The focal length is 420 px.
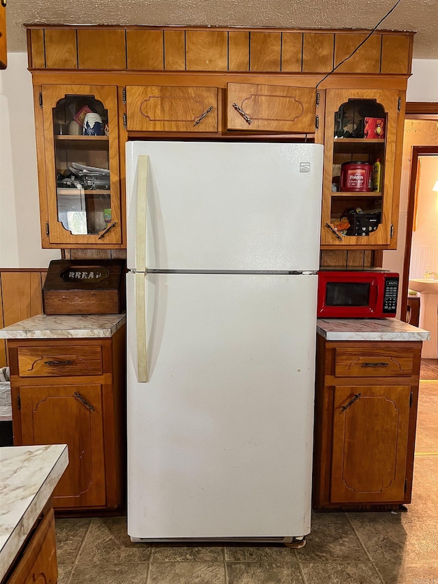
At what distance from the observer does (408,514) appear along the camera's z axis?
203 centimetres

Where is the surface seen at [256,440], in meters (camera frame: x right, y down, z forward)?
(0.15, 0.60, 1.68)

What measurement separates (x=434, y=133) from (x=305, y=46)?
7.77ft

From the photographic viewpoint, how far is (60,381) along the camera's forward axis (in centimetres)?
186

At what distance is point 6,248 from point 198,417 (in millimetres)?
1537

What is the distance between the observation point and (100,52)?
1998 mm

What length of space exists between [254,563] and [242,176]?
155 cm

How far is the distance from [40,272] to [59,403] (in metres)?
0.87

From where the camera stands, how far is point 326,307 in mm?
2096

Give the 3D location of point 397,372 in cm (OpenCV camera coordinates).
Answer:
(81, 37, 191)

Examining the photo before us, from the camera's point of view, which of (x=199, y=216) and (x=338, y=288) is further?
(x=338, y=288)

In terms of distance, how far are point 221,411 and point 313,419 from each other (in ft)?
1.24

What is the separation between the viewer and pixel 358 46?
1967 millimetres

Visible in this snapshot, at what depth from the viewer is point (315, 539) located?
6.10 ft

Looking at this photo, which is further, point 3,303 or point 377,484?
point 3,303

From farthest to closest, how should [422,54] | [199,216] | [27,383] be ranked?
[422,54] → [27,383] → [199,216]

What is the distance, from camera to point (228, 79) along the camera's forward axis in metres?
2.04

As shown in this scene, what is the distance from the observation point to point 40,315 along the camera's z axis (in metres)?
2.12

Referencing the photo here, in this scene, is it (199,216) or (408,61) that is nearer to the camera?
(199,216)

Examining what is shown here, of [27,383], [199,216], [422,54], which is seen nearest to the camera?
[199,216]

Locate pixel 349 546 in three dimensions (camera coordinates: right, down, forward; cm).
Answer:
(56, 110, 181)

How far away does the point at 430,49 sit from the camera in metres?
2.24

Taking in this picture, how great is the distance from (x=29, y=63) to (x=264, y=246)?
4.83 feet
